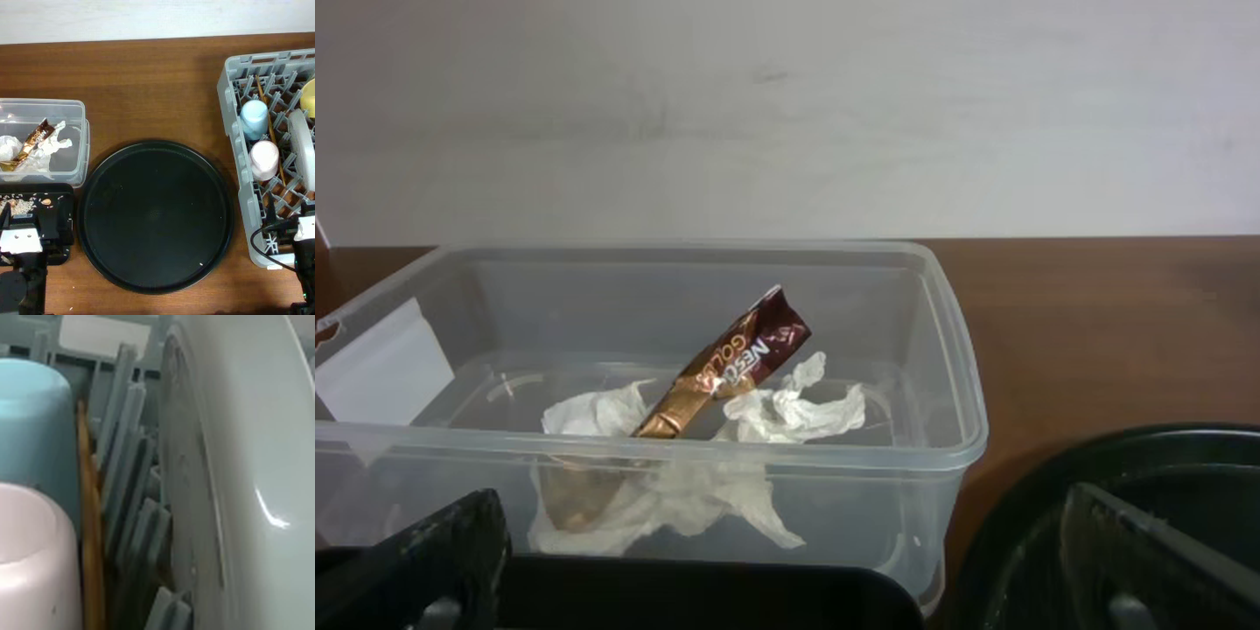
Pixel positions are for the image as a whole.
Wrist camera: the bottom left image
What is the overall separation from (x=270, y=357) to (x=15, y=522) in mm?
104

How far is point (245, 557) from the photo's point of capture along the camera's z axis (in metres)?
0.144

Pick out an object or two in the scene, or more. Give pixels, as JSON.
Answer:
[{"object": "chopsticks", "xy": [93, 596]}]

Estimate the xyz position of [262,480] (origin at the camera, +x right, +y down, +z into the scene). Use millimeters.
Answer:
(22, 2, 144)

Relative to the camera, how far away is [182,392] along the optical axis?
0.187 metres

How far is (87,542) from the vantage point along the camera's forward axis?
0.343 m

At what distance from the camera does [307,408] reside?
148 millimetres

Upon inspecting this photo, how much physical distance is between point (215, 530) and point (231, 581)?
13 mm

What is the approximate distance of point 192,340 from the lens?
179 mm

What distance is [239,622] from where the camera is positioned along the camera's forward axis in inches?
5.73

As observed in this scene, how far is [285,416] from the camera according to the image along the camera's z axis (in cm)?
14.8

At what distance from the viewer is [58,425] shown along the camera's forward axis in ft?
0.993

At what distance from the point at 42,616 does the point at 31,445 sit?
0.336 feet

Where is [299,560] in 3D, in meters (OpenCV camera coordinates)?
(0.028, 0.018, 0.139)
